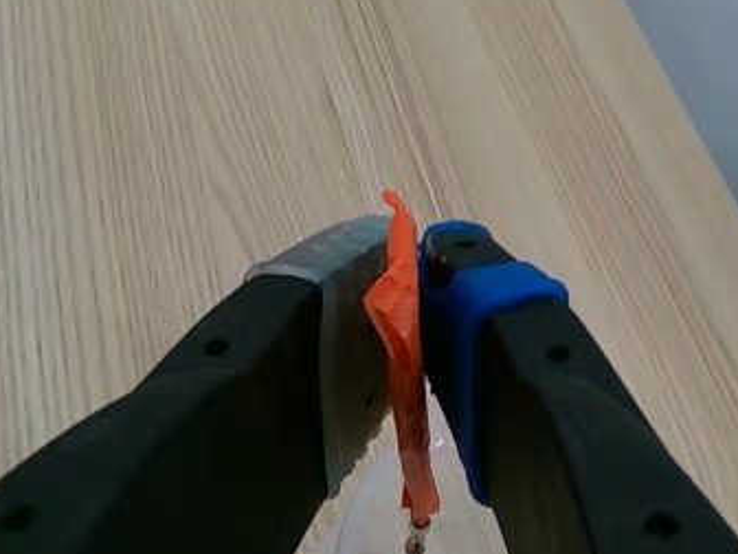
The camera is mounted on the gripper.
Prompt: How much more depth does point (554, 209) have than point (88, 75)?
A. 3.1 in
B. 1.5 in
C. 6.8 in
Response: A

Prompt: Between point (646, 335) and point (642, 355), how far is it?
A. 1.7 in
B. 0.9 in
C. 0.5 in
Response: C

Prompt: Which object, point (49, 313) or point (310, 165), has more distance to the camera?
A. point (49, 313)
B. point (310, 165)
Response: B

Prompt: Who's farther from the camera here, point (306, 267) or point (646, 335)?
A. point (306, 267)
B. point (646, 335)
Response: B

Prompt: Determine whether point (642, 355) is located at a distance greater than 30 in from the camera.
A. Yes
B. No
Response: B

